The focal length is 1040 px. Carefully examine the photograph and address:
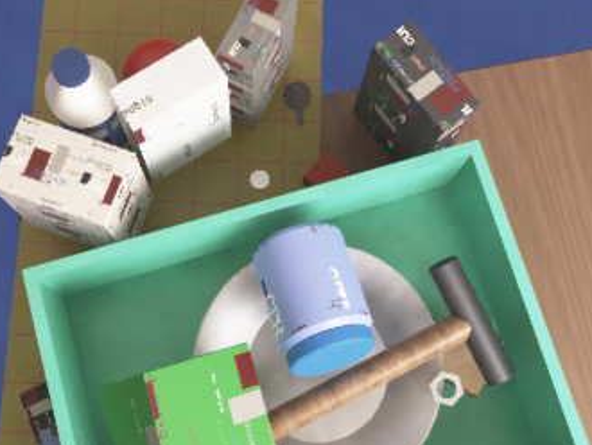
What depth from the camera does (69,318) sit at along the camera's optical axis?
0.976 m

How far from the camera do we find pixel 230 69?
2.844 ft

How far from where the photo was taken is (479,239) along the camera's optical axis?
0.957 metres

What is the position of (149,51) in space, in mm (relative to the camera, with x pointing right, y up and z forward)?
(-137, 160, 965)

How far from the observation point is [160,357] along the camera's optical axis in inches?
38.28

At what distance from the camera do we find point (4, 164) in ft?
2.743

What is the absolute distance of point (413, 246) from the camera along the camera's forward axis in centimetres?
100.1

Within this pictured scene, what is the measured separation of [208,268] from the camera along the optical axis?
99.0 centimetres

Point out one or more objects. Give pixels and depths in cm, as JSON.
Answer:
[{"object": "block", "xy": [325, 171], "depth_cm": 98.2}, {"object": "box", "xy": [257, 49], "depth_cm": 85.9}, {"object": "jar", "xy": [313, 298], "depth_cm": 84.5}]

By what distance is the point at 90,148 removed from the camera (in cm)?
84.1

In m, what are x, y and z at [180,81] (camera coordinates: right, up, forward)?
(-0.094, 0.114, 0.840)
